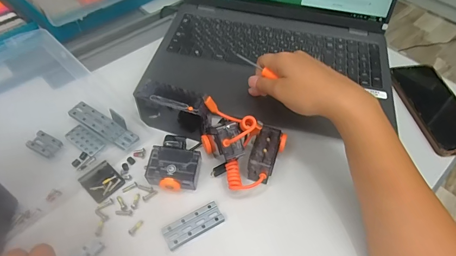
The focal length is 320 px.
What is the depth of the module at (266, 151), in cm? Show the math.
Edge pixels: (275, 128), (252, 180)
Actual span ≈ 6.8 cm
Span in the image = √((275 - 252)² + (180 - 128)²) = 57 px
Depth = focal length × actual span / span in the image = 320 × 6.8 / 57 = 38.2 cm
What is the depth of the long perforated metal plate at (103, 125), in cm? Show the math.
Edge pixels: (74, 106), (133, 145)
Actual span ≈ 9.0 cm
Span in the image = √((133 - 74)² + (145 - 106)²) = 71 px
Depth = focal length × actual span / span in the image = 320 × 9.0 / 71 = 40.6 cm
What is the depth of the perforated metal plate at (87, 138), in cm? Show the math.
Edge pixels: (71, 129), (100, 151)
Actual span ≈ 4.4 cm
Span in the image = √((100 - 71)² + (151 - 129)²) = 36 px
Depth = focal length × actual span / span in the image = 320 × 4.4 / 36 = 39.1 cm
